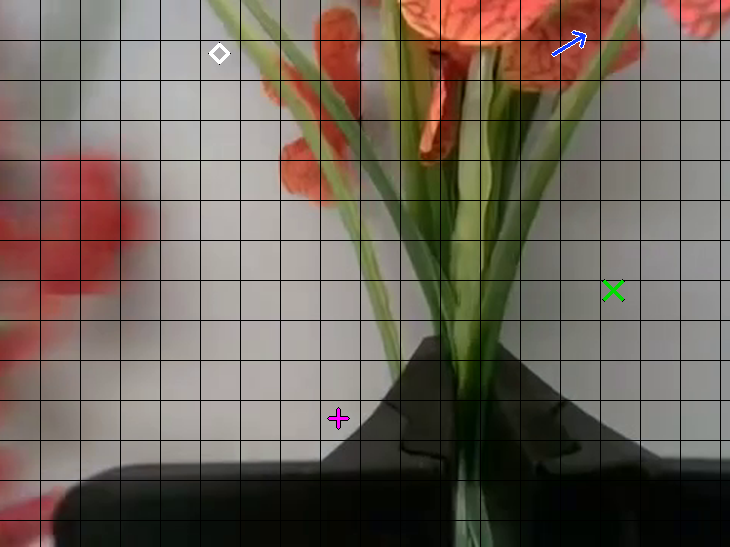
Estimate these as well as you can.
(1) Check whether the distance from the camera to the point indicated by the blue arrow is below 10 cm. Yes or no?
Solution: yes
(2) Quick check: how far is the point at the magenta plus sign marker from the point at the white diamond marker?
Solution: 9.5 cm
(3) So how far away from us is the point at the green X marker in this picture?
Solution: 10.0 cm
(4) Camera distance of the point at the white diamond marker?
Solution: 12.5 cm
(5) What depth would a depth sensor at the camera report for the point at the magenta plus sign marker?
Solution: 12.1 cm
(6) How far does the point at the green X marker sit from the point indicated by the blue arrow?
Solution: 5.1 cm
